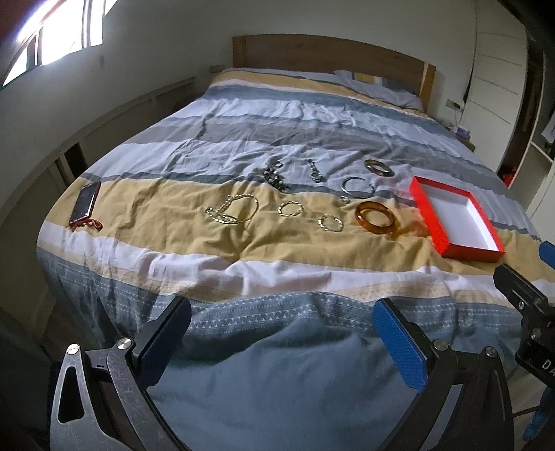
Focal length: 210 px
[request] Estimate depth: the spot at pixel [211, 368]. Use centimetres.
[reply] Approximately 20.1 cm.
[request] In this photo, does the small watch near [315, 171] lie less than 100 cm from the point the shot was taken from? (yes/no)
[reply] Yes.
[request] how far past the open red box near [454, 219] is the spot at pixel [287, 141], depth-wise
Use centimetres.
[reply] Approximately 17.9 cm.
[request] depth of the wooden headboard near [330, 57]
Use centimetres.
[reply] Approximately 132.9 cm.
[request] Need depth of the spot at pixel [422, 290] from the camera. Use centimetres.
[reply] Approximately 24.1 cm.
